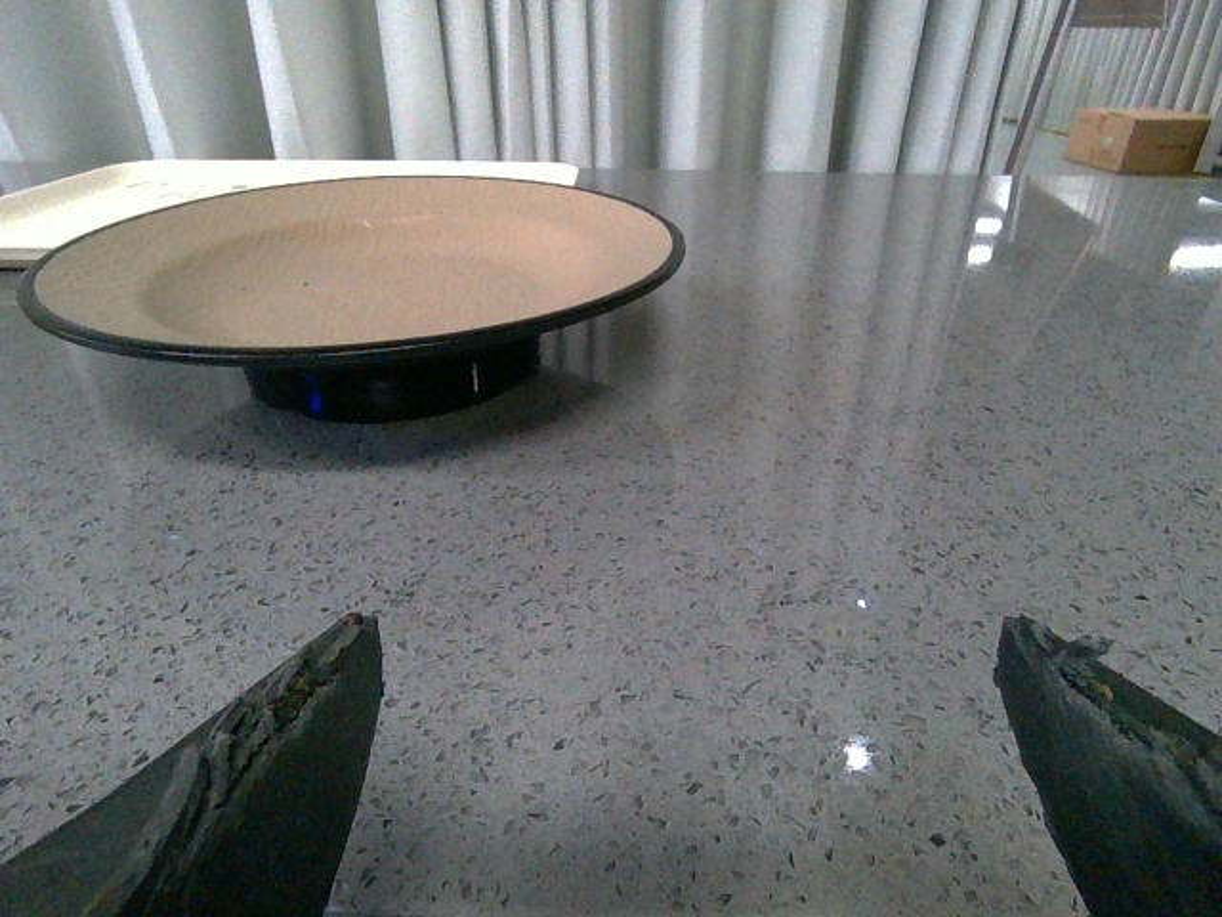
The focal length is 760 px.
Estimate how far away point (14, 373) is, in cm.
28.8
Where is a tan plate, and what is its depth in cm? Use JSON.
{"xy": [350, 268], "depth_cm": 32.9}
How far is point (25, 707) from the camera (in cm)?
14.7
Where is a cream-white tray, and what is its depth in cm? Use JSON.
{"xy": [48, 214], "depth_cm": 50.0}
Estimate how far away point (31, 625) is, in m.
0.167
